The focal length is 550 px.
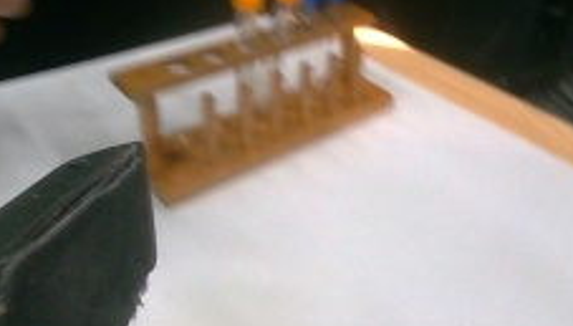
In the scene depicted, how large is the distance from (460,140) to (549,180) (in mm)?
86

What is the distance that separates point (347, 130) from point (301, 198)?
103 mm

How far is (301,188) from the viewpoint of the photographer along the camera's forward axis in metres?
0.436

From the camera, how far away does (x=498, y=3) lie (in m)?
1.507

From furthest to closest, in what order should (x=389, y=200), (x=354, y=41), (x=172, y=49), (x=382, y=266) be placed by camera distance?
(x=172, y=49), (x=354, y=41), (x=389, y=200), (x=382, y=266)

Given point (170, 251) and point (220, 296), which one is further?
point (170, 251)

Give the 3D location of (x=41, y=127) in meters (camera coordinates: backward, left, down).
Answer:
(-0.500, 0.206, -0.031)

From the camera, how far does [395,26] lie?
1.762 meters

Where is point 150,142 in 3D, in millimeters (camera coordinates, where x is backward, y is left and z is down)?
(-435, 101, -16)

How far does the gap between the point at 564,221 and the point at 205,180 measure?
27.6 cm

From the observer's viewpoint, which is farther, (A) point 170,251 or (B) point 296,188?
(B) point 296,188

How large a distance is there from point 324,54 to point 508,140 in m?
0.237

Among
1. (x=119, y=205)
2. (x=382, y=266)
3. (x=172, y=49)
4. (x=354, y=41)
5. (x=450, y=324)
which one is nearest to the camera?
(x=119, y=205)

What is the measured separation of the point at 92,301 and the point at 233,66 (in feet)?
1.192

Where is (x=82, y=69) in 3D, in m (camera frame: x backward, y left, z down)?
(-0.584, 0.204, -0.096)

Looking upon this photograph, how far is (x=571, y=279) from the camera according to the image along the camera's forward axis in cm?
35.5

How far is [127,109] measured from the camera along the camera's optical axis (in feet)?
1.722

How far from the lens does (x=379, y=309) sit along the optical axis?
342mm

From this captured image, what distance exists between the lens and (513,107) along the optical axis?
1.876 feet

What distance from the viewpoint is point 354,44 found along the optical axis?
0.512 metres

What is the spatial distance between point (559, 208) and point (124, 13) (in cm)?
109.2

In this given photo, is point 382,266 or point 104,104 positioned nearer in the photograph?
point 382,266

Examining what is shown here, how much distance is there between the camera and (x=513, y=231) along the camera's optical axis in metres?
0.393
